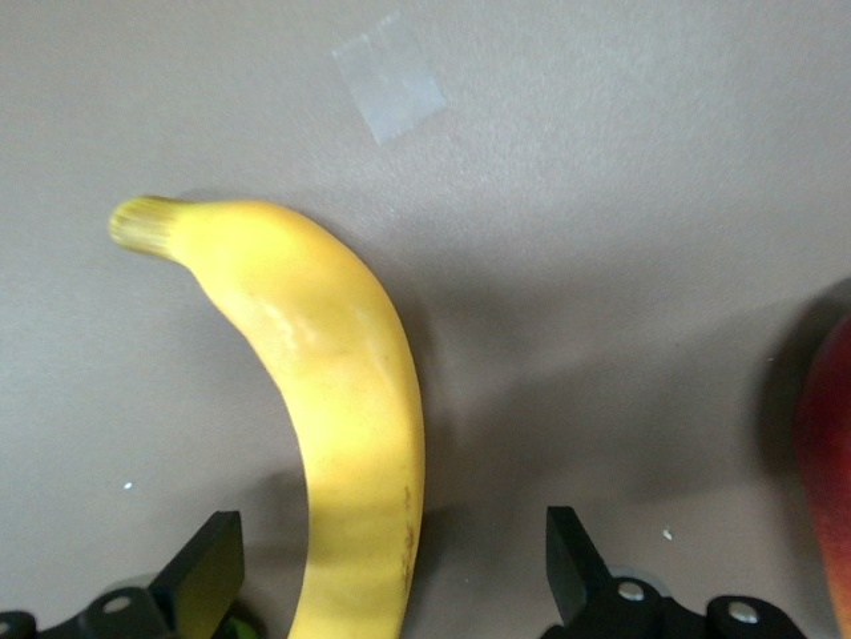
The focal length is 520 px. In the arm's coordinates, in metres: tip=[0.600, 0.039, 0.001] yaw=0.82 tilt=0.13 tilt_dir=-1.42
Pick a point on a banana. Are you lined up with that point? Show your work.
Banana: at (314, 313)
Going straight down, the gripper lands at: (397, 520)
Gap right in the picture ≈ -0.016 m
Gap up in the picture ≈ 0.070 m
Picture right, in the arm's axes = (cos(yaw), sin(yaw)) = (cos(0.82), sin(0.82)) = (0.682, 0.731)
Picture up, in the arm's axes = (-sin(yaw), cos(yaw)) = (-0.731, 0.682)
Move = gap right · picture right + gap up · picture up = -0.016 · (0.682, 0.731) + 0.070 · (-0.731, 0.682) = (-0.062, 0.036) m
Goal = tip + move = (0.600, 0.039) + (-0.062, 0.036) = (0.538, 0.075) m
Distance to move = √((-0.062)² + 0.036²) = 0.072 m
Lined up (within 0.02 m)? 0.072 ≥ 0.02, so no
